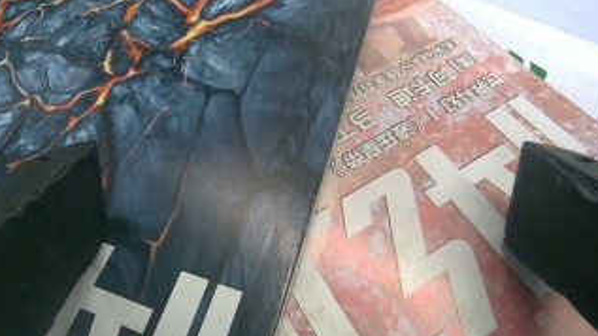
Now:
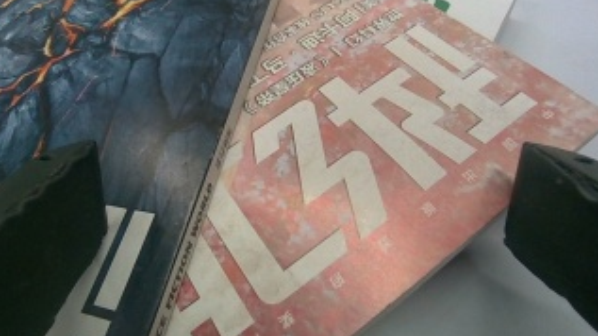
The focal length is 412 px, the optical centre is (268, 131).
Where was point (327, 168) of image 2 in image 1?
[427, 256]
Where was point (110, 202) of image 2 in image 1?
[188, 269]
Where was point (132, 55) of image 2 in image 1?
[208, 89]
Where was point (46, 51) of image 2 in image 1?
[106, 67]
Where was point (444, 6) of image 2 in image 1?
[541, 74]
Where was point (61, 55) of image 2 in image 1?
[124, 75]
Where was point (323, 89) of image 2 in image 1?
[419, 158]
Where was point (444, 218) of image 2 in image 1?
[561, 335]
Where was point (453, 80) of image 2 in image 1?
hidden
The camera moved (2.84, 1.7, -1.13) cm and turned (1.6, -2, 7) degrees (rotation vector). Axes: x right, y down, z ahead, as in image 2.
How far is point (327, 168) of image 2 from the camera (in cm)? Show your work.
Same point in image 1: (427, 256)
Lens distortion: small
With the camera's turn undone = (427, 256) rotated by (-1.6, 2, -7) degrees = (460, 249)
Shift in x = 460 - 327 = 133 px
Pixels from centre = 460 - 268 = 192 px
Depth = (focal length × move right - pixels from centre × move ahead) / shift = (412 × 2.84 - 192 × (-1.13)) / 133 = (1170.08 - (-216.96)) / 133 = 1387.04 / 133 = 10.4 cm
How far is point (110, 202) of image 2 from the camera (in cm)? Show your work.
Same point in image 1: (188, 269)
Lens distortion: small
With the camera's turn undone = (188, 269) rotated by (-1.6, 2, -7) degrees = (220, 289)
Shift in x = 220 - 110 = 110 px
Pixels from centre = 220 - 268 = -48 px
Depth = (focal length × move right - pixels from centre × move ahead) / shift = (412 × 2.84 - (-48) × (-1.13)) / 110 = (1170.08 - 54.24) / 110 = 1115.84 / 110 = 10.1 cm
